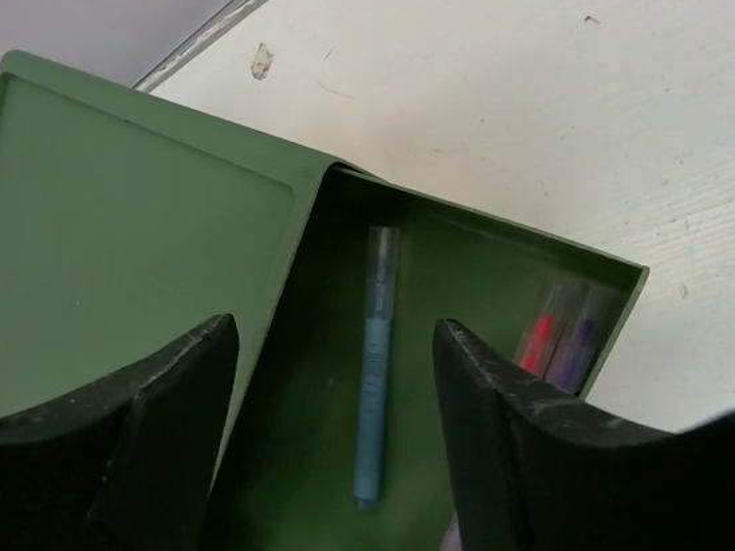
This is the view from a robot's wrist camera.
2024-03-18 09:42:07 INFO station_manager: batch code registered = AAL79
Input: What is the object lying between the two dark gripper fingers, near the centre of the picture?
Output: It is a blue pen or marker with a clear cap.
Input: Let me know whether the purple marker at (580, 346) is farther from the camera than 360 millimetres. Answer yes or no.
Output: no
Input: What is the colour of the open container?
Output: The open container is green.
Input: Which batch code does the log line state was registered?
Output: The registered batch code is AAL79.
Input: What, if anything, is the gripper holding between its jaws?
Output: Nothing at all.
